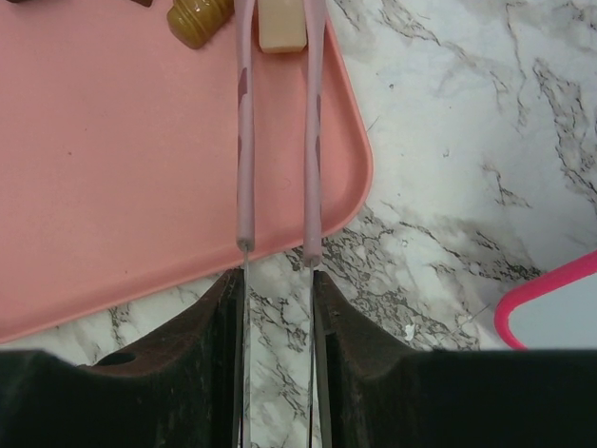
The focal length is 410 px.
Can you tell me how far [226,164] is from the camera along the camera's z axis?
19.9 centimetres

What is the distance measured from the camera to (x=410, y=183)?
8.23 inches

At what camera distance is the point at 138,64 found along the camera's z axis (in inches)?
7.63

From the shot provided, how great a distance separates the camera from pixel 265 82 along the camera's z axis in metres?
0.20

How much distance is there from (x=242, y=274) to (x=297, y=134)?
88 mm

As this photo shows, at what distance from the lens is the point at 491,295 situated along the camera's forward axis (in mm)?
215

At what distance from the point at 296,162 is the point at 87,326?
0.431ft

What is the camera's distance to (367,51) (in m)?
0.20

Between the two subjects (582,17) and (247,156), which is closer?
(247,156)

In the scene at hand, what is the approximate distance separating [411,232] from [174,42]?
14.8 centimetres

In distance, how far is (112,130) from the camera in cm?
19.5

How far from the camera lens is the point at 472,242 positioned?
213 millimetres

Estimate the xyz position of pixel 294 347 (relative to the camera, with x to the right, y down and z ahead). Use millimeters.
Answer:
(-2, 63, 210)

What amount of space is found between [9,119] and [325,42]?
0.15 meters

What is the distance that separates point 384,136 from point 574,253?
0.12 m

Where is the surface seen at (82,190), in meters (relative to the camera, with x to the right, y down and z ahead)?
(-0.104, -0.016, 0.196)

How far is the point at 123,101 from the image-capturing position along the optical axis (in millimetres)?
194

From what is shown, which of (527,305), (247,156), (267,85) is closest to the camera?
(247,156)

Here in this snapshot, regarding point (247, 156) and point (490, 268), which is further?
point (490, 268)

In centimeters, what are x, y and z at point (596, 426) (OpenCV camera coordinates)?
(2.2, 1.5, 3.0)

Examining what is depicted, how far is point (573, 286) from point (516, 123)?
0.09 meters

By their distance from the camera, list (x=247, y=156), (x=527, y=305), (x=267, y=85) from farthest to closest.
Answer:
(x=267, y=85)
(x=527, y=305)
(x=247, y=156)

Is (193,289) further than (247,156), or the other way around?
(193,289)
